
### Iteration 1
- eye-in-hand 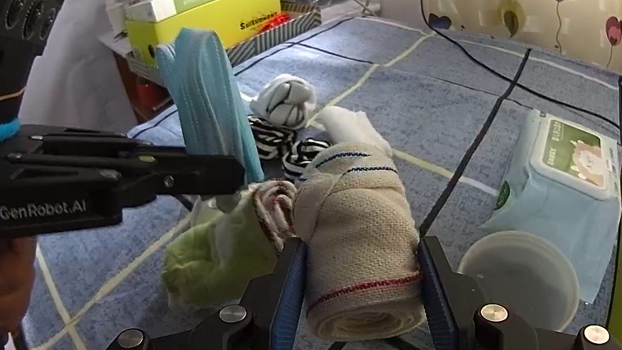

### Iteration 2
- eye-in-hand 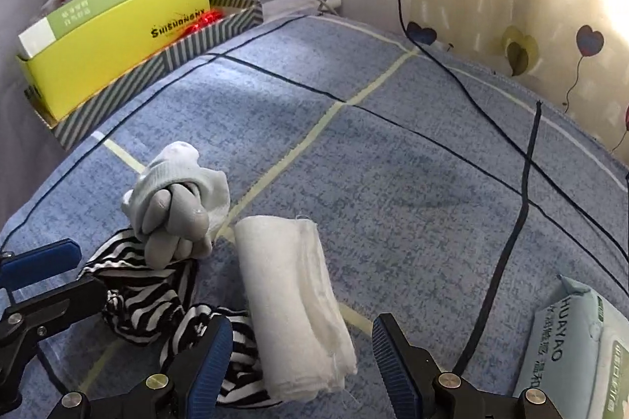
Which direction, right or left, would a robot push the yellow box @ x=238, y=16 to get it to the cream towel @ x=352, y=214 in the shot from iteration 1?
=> Right
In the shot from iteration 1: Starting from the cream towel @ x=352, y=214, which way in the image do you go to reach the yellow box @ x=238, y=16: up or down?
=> Up
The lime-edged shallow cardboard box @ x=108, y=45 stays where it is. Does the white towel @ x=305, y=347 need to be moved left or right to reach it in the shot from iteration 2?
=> Left
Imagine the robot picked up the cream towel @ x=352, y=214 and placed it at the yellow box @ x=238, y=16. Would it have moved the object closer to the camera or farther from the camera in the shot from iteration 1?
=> Farther
